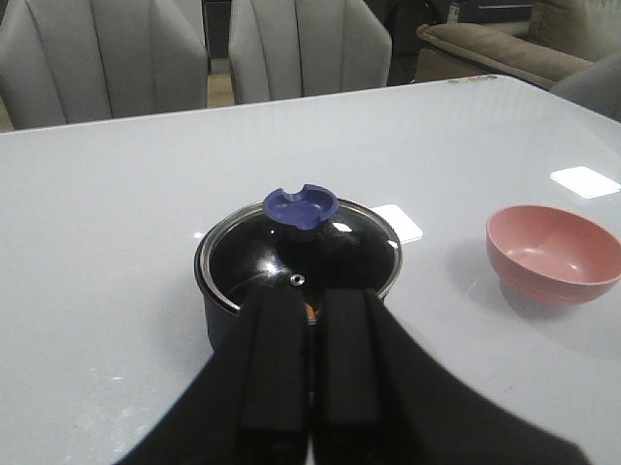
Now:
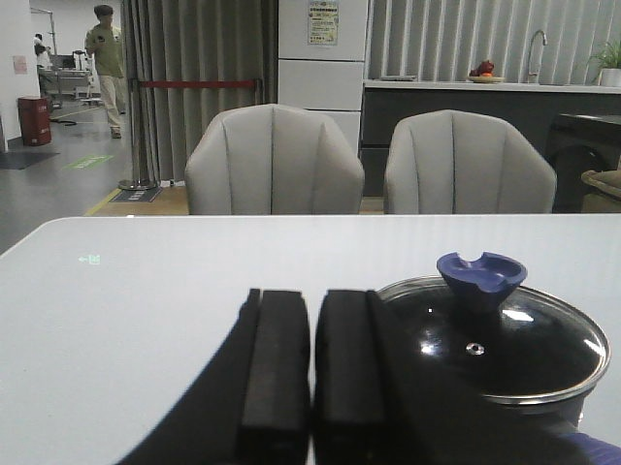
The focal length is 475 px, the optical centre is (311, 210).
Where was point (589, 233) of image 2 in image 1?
[413, 106]
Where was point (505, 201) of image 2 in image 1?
[347, 68]
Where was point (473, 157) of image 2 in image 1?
[315, 24]
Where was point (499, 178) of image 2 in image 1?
[341, 45]
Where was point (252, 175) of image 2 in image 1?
[78, 61]
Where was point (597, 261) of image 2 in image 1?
[417, 136]
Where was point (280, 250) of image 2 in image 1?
[122, 164]
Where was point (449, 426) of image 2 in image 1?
on the gripper
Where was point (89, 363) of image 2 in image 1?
out of view
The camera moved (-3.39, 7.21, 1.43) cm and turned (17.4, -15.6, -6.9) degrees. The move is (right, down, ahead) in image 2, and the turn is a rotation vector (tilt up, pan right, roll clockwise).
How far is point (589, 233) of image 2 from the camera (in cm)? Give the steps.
Match in image 1: (413, 106)
Lens distortion: small
Corrected for the turn = (413, 106) rotated by (-17.4, 15.6, 6.9) degrees = (562, 272)
Parallax in y = 272 - 233 = 39 px
Pixels from centre = 272 - 210 = 62 px
Depth = (focal length * move down - pixels from centre * move ahead) / parallax = (475 * 7.21 - 62 * 1.43) / 39 = (3424.75 - 88.66) / 39 = 3336.09 / 39 = 85.5 cm
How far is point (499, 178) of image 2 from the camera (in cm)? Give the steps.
Match in image 1: (341, 45)
Lens distortion: small
Corrected for the turn = (341, 45) rotated by (-17.4, 15.6, 6.9) degrees = (483, 204)
Parallax in y = 204 - 178 = 26 px
Pixels from centre = 204 - 210 = -6 px
Depth = (focal length * move down - pixels from centre * move ahead) / parallax = (475 * 7.21 - (-6) * 1.43) / 26 = (3424.75 - (-8.58)) / 26 = 3433.33 / 26 = 132.1 cm
